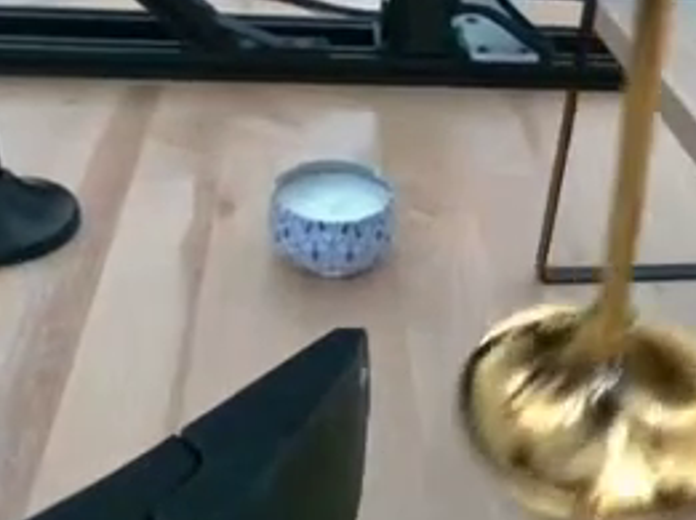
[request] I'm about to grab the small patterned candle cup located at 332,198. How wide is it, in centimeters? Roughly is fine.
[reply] around 6cm
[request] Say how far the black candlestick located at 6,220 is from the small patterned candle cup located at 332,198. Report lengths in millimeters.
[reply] around 158mm
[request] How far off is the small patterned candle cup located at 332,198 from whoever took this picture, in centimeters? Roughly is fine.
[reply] around 42cm
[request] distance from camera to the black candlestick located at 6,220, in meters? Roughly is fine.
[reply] around 0.42m
